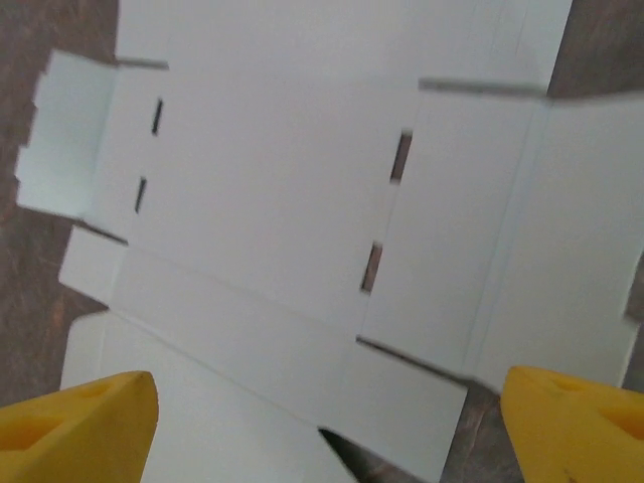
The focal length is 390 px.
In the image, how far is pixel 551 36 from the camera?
0.436 ft

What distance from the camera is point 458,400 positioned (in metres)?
0.140

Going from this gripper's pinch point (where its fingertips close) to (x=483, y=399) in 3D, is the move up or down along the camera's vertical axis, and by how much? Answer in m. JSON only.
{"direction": "down", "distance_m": 0.021}

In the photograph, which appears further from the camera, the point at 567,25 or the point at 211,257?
the point at 211,257

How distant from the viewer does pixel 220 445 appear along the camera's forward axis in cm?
18.8

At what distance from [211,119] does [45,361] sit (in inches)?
7.92

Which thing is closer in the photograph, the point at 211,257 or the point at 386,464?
the point at 386,464

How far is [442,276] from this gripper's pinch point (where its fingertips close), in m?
0.070

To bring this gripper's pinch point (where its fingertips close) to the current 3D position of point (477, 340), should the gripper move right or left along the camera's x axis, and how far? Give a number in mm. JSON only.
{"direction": "right", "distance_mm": 53}

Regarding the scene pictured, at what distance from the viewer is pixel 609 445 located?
0.060 meters

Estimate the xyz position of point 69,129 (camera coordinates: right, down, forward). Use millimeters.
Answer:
(-172, -73, 261)

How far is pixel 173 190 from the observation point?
0.213m

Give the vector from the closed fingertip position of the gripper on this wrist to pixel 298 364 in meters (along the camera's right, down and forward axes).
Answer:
(-0.012, 0.020, 0.078)

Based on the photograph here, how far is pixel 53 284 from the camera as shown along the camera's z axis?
0.856 feet

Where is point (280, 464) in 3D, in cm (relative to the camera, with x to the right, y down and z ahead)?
(-2.0, 10.0, 17.2)

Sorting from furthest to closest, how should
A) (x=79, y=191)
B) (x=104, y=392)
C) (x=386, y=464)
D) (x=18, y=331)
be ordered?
(x=18, y=331)
(x=79, y=191)
(x=386, y=464)
(x=104, y=392)

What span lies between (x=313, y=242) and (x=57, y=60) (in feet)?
0.764

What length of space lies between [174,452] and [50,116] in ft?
0.767

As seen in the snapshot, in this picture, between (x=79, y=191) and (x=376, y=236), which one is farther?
(x=79, y=191)

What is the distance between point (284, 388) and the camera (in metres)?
0.174

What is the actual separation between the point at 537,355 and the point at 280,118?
142 mm

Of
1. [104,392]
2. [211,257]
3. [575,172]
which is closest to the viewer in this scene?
[104,392]

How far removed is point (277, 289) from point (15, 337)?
0.229 meters

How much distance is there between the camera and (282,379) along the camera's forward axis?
174 mm

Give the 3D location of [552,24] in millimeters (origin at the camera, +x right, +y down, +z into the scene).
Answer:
(77, -73, 133)

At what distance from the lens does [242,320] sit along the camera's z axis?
0.612 feet

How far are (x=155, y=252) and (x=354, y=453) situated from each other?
145 mm
